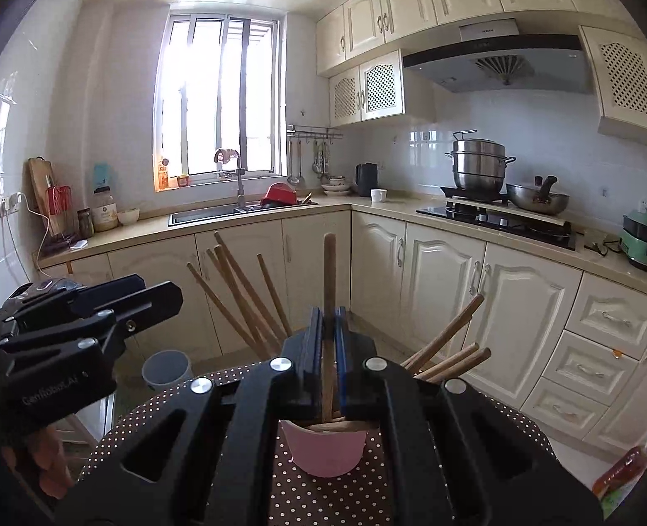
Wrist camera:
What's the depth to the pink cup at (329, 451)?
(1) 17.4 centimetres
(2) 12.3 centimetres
(1) 17.4 centimetres
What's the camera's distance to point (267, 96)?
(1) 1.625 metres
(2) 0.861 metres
(1) 1.625 metres
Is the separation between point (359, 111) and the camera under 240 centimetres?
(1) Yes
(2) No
(1) Yes
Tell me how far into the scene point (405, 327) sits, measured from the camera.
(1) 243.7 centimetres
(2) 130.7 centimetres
(2) 130.7 centimetres
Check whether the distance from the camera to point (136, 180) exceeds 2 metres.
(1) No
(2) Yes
(1) No
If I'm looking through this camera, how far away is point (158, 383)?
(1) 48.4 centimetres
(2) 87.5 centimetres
(2) 87.5 centimetres
